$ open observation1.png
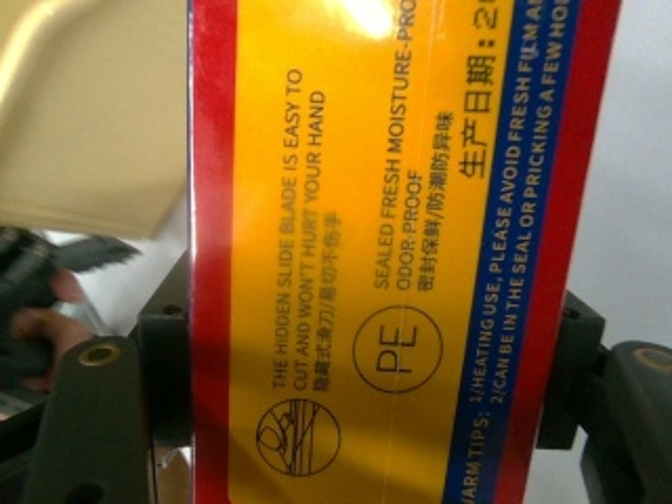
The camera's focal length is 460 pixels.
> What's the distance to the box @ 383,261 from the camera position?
66 mm
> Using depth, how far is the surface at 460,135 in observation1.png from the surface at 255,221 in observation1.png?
30 mm
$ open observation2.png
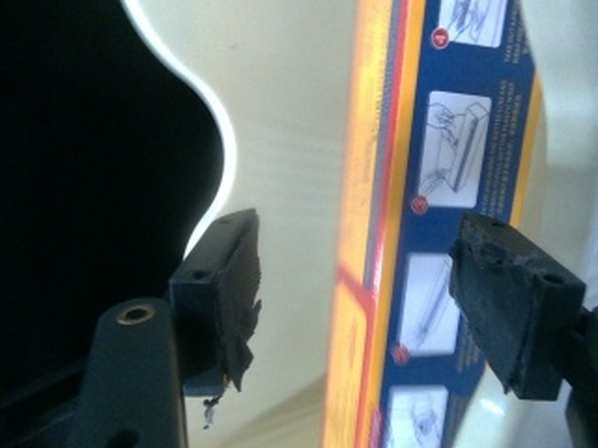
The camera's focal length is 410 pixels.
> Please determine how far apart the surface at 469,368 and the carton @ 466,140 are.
83 mm
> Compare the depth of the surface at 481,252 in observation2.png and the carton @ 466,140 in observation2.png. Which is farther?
The carton @ 466,140 in observation2.png
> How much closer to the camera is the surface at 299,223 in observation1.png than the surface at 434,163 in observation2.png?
71 mm
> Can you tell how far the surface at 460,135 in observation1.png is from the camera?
62 mm
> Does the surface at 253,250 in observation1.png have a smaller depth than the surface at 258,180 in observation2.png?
Yes
